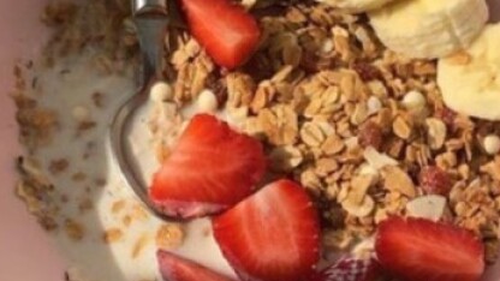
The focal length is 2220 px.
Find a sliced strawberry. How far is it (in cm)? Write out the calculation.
Pixel: (208, 169)
Edge pixels: (155, 204), (254, 138)
Apparent span = √((254 - 155)² + (204 - 138)²) = 119 px
Physical span ≈ 3.2 cm
Distance = focal length · physical span / apparent span = 2220 · 3.2 / 119 = 59.7 cm
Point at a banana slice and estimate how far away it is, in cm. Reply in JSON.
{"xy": [498, 73], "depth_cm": 59.1}
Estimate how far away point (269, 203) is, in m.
0.59
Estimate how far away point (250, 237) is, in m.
0.59
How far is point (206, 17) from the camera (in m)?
0.60
